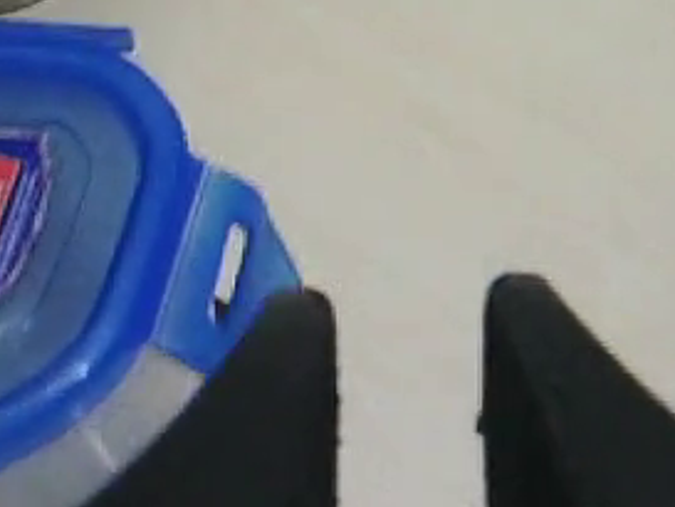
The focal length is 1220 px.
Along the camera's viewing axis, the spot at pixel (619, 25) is 49.9 centimetres out.
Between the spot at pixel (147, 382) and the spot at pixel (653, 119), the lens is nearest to the spot at pixel (147, 382).
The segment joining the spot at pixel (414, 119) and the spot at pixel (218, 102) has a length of 7.9 centimetres.
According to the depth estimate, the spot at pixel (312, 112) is 48.0 centimetres from the camera.
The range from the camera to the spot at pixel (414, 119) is 47.4 centimetres.
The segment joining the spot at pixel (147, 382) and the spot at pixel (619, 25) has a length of 35.1 centimetres.
